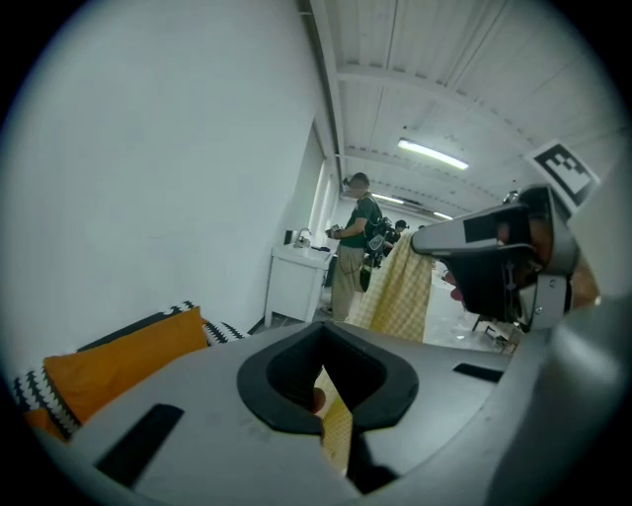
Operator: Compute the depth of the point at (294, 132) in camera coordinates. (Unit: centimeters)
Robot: Maybe 106.8 centimeters.
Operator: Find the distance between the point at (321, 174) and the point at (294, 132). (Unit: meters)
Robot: Straight line: 2.009 meters.
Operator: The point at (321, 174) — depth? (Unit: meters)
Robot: About 2.962 meters.
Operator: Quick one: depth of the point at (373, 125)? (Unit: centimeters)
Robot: Approximately 192.8 centimeters.
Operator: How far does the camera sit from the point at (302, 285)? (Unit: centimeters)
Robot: It's about 129.9 centimeters away.
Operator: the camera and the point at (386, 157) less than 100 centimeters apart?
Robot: no
